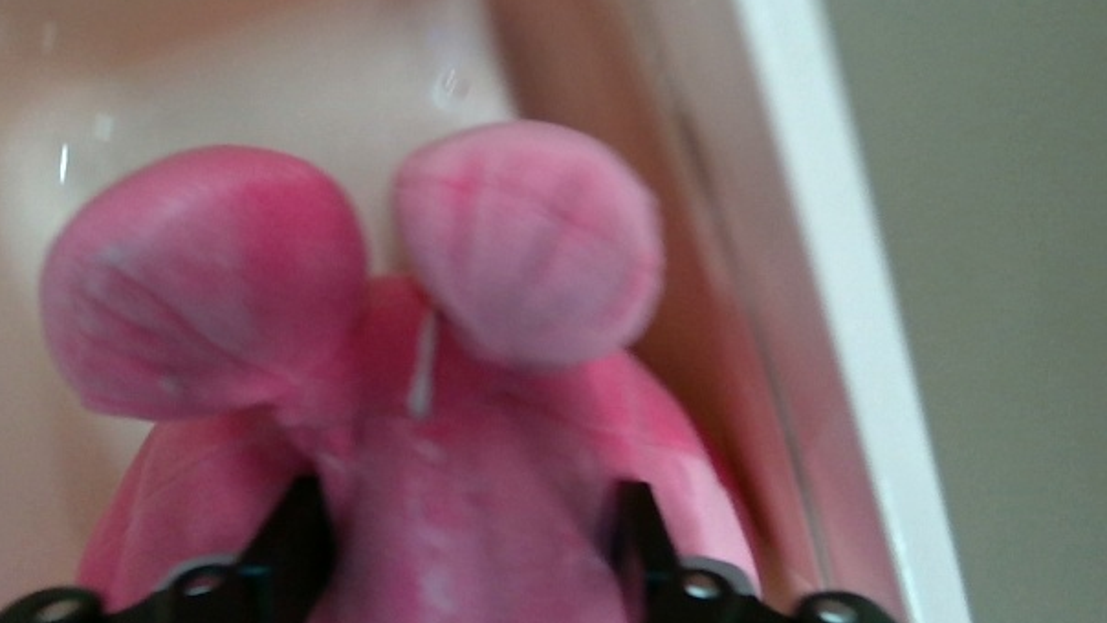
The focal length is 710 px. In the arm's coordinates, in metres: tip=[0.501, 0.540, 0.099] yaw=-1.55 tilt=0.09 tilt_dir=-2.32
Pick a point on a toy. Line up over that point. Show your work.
Toy: pixel (466, 405)
Spot straight below the gripper: (478, 515)
Gap right in the picture ≈ -0.001 m
Gap up in the picture ≈ 0.028 m
Picture right, in the arm's axes = (cos(yaw), sin(yaw)) = (cos(-1.55), sin(-1.55)) = (0.021, -1.000)
Picture up, in the arm's axes = (-sin(yaw), cos(yaw)) = (1.000, 0.021)
Move = gap right * picture right + gap up * picture up = -0.001 * (0.021, -1.000) + 0.028 * (1.000, 0.021) = (0.028, 0.002) m
New position = tip + move = (0.501, 0.540) + (0.028, 0.002) = (0.529, 0.542) m
Distance to move = sqrt(0.028^2 + 0.002^2) = 0.028 m
Already lined up (within 0.02 m)? 0.028 >= 0.02, so no
